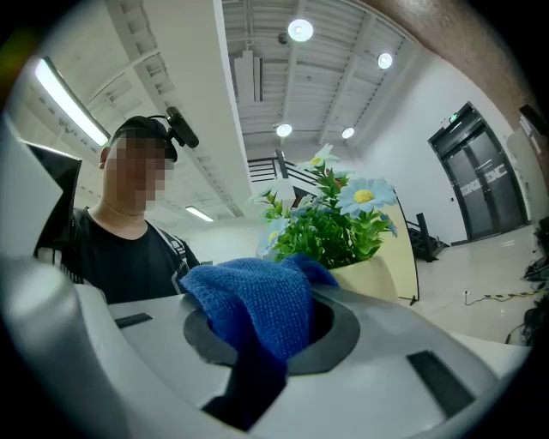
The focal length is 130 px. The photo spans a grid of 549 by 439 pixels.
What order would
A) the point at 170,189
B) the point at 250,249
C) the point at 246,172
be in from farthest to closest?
the point at 250,249 > the point at 170,189 > the point at 246,172

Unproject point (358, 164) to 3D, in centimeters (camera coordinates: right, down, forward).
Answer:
(421.3, -253.7, 551.3)

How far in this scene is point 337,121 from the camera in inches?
185.54

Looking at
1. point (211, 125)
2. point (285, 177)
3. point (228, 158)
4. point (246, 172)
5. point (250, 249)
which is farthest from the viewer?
point (250, 249)

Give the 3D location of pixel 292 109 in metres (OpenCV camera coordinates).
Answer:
(0.688, -4.080, 4.136)

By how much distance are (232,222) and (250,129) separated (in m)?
3.857

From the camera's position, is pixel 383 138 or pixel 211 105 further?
pixel 383 138

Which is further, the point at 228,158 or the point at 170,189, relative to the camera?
the point at 170,189

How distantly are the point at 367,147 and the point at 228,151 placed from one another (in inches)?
251.12

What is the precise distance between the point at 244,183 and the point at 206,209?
2.474 meters

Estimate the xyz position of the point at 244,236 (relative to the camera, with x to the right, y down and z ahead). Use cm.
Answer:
(-105.9, 74.0, 443.5)

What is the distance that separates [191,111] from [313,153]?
571.0cm

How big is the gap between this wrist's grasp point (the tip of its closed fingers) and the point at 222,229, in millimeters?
4758

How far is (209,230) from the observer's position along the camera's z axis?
4421mm

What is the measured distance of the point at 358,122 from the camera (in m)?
4.726

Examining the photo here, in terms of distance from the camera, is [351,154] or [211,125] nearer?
[211,125]

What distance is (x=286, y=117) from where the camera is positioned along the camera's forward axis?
4324 millimetres

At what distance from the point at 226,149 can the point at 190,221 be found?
402.0cm

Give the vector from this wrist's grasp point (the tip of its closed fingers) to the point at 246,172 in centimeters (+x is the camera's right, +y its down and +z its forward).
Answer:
(-43.3, -73.1, 187.8)

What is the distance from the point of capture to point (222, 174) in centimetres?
188.2

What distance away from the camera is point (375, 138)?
4243 millimetres

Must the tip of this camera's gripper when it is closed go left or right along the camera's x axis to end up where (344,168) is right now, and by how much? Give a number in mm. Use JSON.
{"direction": "right", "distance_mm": 3285}

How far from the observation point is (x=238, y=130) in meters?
1.377

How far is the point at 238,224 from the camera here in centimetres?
455.4

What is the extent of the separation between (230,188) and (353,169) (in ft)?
19.188

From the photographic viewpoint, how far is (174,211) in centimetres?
332.5

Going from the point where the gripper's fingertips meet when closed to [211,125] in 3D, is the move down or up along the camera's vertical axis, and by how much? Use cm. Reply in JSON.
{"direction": "up", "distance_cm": 95.8}
